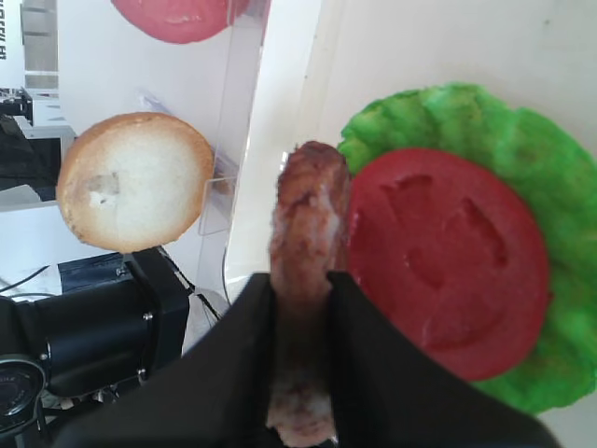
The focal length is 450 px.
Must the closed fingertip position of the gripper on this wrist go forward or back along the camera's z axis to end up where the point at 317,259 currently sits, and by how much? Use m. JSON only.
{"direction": "back", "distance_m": 0.019}

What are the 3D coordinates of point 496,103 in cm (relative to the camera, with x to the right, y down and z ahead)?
(5.9, -3.2, 14.0)

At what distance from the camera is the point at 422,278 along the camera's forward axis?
0.160 m

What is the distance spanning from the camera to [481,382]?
0.507ft

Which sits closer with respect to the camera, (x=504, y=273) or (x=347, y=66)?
(x=504, y=273)

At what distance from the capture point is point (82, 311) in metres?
0.412

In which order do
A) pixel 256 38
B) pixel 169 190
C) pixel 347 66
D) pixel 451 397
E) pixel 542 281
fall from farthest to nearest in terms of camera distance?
pixel 169 190 → pixel 256 38 → pixel 347 66 → pixel 542 281 → pixel 451 397

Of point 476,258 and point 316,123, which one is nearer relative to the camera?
point 476,258

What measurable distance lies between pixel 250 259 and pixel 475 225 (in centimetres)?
17.3

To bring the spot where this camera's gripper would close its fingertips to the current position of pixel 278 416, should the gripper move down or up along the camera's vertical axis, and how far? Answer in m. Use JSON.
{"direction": "down", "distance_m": 0.025}

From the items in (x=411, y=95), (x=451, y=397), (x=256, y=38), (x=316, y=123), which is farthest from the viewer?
(x=256, y=38)

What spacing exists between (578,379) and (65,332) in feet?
1.280

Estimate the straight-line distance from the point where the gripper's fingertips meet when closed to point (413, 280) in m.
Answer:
0.057

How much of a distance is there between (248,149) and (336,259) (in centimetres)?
15.0

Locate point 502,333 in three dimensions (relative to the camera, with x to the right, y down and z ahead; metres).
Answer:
(0.061, 0.038, 0.139)

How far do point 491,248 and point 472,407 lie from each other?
8.6cm

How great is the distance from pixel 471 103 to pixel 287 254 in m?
0.084

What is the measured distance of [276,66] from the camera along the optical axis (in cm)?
23.2

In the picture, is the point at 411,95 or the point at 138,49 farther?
the point at 138,49

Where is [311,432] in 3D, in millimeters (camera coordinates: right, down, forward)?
(2, 54, 111)

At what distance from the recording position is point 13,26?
8.311 feet

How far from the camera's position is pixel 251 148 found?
0.822 ft

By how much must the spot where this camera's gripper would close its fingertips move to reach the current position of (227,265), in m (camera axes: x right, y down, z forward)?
(-0.046, 0.010, 0.162)

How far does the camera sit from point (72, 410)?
0.434 m

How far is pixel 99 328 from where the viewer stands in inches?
16.17

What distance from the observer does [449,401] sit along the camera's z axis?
0.207ft

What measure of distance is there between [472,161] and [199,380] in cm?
11.3
